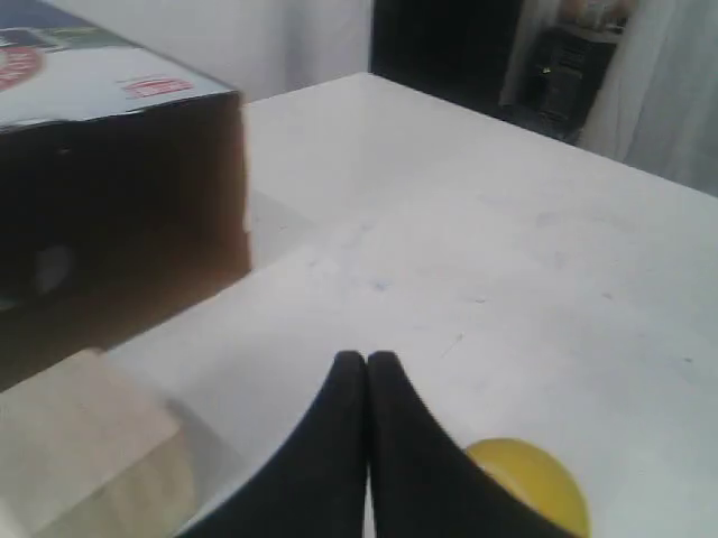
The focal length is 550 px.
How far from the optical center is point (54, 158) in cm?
22.4

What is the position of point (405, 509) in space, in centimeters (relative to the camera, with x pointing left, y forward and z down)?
(-0.6, 6.4, 3.0)

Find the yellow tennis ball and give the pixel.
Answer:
[541,489]

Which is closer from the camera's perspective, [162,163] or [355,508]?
[355,508]

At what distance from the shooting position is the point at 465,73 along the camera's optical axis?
166.4 centimetres

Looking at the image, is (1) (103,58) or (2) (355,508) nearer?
(2) (355,508)

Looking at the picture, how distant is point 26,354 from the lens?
268 millimetres

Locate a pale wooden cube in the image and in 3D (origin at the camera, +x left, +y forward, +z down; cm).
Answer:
[79,438], at (9.5, 19.1, 6.7)

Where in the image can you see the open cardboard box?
[113, 191]

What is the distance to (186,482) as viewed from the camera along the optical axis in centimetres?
22.0

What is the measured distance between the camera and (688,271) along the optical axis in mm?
436

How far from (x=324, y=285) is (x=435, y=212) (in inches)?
5.64

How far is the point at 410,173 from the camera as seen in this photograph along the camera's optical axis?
20.71 inches

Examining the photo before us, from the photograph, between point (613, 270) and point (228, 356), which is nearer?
point (228, 356)

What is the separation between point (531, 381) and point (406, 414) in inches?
10.03

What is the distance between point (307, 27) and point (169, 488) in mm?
606

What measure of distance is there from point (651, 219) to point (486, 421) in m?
0.309

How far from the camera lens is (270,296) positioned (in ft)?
1.162

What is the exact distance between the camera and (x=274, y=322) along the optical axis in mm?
335

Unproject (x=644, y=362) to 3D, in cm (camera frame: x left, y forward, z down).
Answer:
(-17.7, 34.4, 7.3)
